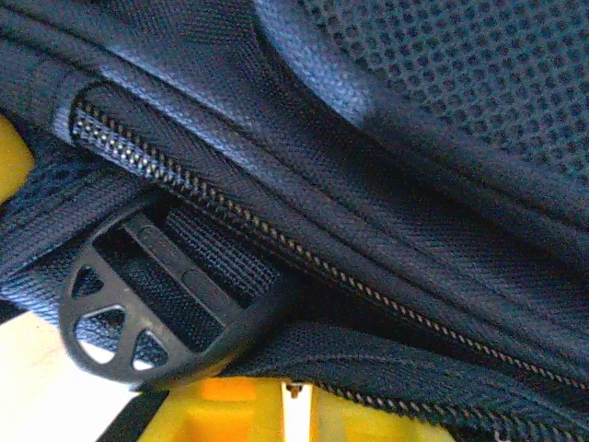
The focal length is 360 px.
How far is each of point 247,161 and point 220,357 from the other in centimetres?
3.7

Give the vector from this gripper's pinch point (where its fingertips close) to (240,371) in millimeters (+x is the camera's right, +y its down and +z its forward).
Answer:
(-12, -4, -23)

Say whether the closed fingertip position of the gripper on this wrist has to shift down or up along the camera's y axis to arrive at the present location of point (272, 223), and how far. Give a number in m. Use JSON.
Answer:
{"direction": "up", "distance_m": 0.033}

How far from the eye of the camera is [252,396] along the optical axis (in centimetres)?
6.4

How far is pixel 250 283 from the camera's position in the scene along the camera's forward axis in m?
0.073

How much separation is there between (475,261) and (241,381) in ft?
0.172

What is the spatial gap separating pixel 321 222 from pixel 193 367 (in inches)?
1.39

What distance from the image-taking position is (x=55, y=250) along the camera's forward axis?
72mm

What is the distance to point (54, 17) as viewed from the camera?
0.069 metres

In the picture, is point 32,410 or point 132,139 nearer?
point 132,139

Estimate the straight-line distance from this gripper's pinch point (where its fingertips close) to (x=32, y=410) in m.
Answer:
0.144

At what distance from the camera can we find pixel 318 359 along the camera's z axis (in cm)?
6.8

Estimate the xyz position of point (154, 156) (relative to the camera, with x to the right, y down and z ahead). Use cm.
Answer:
(-2.6, -1.2, 6.9)

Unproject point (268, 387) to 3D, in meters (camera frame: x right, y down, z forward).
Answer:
(-0.004, 0.030, 0.065)

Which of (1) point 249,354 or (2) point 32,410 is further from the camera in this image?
(2) point 32,410

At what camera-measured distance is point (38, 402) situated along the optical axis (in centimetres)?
16.0

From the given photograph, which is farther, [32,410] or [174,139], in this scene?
[32,410]

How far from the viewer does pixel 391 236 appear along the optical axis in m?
0.071

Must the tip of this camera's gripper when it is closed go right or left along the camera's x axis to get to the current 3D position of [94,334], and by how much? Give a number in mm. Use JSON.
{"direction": "left", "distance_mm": 39}

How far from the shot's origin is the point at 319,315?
7.8cm

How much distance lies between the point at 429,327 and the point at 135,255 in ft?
0.196

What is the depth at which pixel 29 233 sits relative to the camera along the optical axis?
2.80 inches

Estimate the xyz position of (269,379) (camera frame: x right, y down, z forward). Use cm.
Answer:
(-0.4, 3.0, 6.7)

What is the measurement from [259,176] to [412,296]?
38 mm

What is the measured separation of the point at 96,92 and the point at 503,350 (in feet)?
0.303
